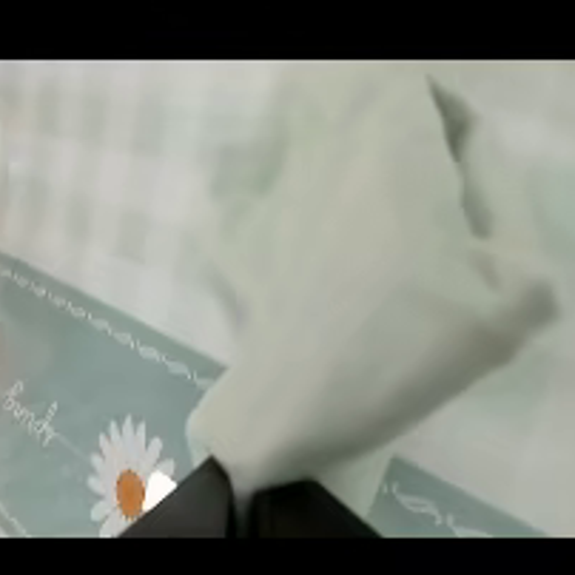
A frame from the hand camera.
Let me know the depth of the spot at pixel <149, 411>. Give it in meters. The camera is 0.500 m from the spot at pixel <149, 411>.
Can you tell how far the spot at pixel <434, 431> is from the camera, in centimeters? Maybe 34.8 cm.
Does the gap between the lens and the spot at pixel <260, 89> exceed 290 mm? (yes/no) Yes.
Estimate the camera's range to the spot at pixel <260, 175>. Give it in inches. Close to 16.9 in.
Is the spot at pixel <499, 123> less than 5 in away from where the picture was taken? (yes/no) No.
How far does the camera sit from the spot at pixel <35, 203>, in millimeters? Looks like 613 mm.
